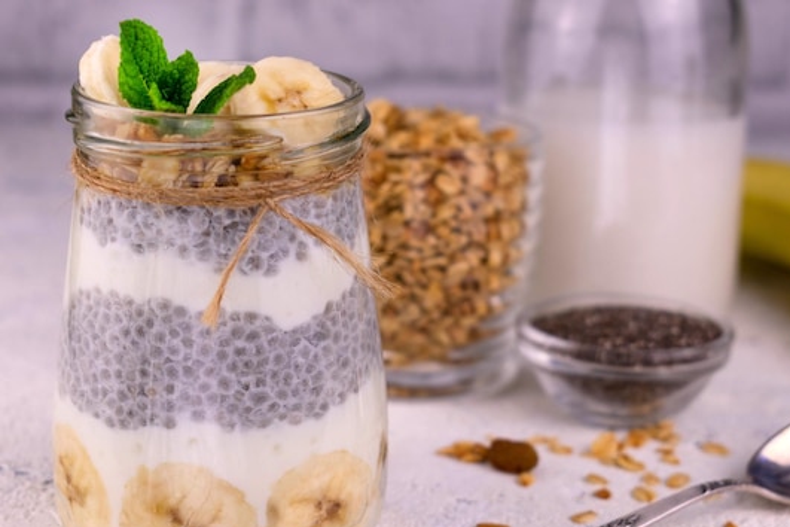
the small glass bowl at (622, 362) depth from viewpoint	626 mm
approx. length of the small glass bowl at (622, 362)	58 mm
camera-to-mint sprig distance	482 mm
